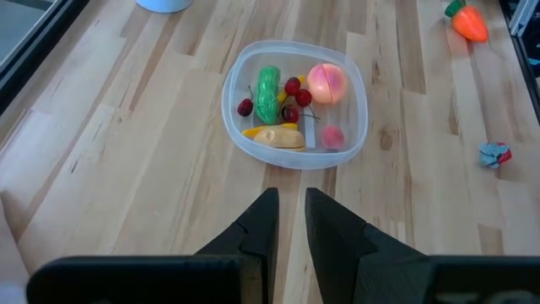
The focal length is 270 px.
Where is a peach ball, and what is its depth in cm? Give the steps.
Location: (326, 77)
Edges: (307, 84), (348, 84)
Span in the image = 348 - 307 = 41 px
Real span ≈ 5.1 cm
Distance = focal length * real span / span in the image = 270 * 5.1 / 41 = 33.6 cm
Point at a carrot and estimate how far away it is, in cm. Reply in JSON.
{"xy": [467, 20], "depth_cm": 47.8}
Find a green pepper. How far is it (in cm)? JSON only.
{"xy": [267, 105], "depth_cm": 33.0}
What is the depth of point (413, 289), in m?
0.042
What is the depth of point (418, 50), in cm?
46.1
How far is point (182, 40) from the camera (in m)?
0.401
